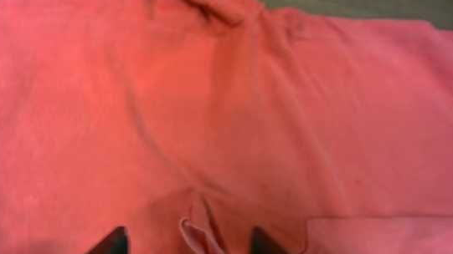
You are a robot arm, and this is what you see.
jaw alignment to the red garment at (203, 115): 0.009 m right, then 0.006 m up
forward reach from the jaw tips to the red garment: 0.111 m
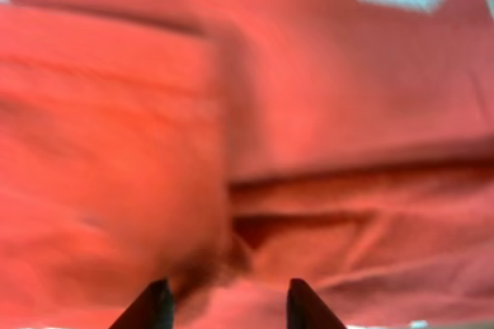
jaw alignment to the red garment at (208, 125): 0.005 m left, then 0.035 m up
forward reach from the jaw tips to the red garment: 0.020 m
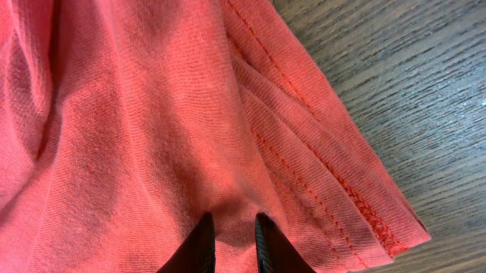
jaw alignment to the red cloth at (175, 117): 0.021 m left, then 0.043 m up
